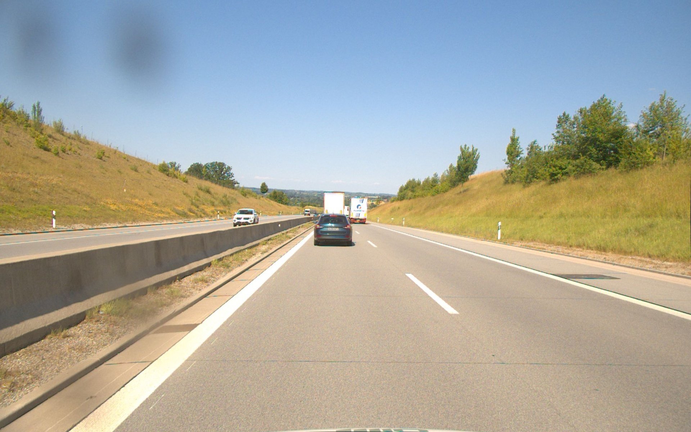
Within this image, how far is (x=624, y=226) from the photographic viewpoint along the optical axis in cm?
2468

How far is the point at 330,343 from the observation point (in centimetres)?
686

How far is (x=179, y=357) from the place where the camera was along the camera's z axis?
20.0ft

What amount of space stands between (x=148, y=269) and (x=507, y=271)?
9515mm

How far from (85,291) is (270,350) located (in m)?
3.09

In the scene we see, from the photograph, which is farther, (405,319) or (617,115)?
(617,115)

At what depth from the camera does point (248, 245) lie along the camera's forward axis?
22287mm

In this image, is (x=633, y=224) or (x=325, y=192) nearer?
(x=633, y=224)

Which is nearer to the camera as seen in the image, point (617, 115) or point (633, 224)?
point (633, 224)

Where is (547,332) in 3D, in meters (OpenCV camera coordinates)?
(2.59, 1.51, 7.65)

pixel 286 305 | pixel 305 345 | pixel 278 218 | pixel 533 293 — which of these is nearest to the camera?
pixel 305 345

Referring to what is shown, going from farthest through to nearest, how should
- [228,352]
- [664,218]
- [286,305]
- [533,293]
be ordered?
[664,218]
[533,293]
[286,305]
[228,352]

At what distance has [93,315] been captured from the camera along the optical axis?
302 inches

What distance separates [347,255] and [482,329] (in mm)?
13313

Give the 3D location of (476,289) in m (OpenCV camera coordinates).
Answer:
(2.60, 1.51, 12.03)

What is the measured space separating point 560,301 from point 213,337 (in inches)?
253

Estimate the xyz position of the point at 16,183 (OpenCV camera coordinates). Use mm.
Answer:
(-24223, -1976, 42035)

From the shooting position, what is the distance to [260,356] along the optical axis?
20.3 feet

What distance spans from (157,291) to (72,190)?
4511 centimetres

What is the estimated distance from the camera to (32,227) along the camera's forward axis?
33473 mm

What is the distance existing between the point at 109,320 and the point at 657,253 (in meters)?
18.3

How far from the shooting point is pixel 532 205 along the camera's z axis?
41.8 metres

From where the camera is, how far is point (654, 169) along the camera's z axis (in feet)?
112
